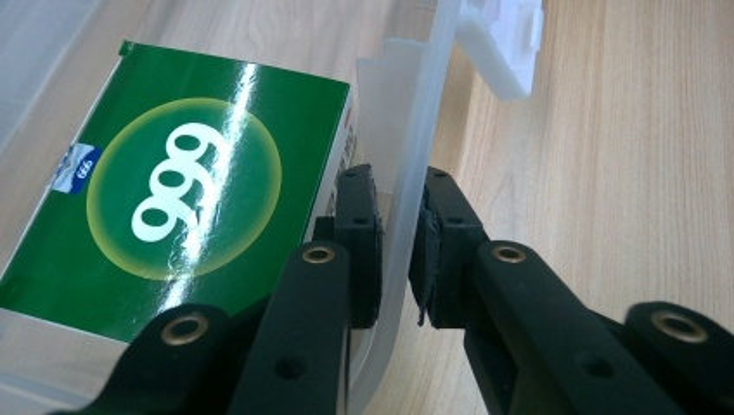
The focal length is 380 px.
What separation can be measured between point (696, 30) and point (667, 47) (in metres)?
0.023

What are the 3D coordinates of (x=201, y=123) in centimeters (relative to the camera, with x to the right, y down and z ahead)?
(-4.4, -2.2, 9.9)

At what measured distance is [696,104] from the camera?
0.202 metres

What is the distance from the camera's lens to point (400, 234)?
3.50 inches

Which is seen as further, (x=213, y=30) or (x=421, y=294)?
(x=213, y=30)

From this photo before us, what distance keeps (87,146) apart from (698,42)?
299 millimetres

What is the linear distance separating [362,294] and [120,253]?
65 millimetres

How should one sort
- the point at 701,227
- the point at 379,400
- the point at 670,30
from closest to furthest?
the point at 379,400, the point at 701,227, the point at 670,30

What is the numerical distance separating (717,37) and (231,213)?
28.3cm

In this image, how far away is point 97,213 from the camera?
0.302 ft

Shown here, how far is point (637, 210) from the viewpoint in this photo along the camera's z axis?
18.3 cm

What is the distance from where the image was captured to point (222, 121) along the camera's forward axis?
0.100 metres

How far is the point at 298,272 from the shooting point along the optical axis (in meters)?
0.069

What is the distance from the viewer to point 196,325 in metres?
0.061

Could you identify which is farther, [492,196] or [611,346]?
[492,196]

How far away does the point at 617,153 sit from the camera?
19.4 cm

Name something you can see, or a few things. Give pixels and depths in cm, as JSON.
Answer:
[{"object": "green carton", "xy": [173, 185], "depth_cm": 9.8}]

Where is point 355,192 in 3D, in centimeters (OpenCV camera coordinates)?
(-0.3, -0.4, 8.9)
